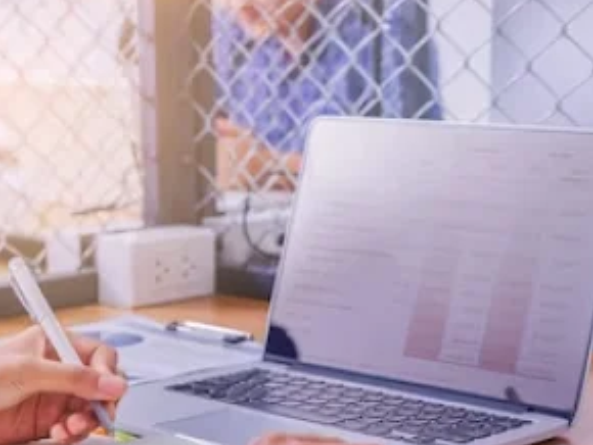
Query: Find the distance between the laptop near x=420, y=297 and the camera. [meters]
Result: Maybe 1.549 meters.
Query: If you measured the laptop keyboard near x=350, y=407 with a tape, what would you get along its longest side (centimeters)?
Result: Estimated 26.7 centimeters.
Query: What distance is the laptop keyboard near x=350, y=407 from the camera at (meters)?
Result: 1.483 meters, roughly.
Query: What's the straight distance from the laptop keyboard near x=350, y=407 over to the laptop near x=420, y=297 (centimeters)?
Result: Close to 12.0 centimeters.
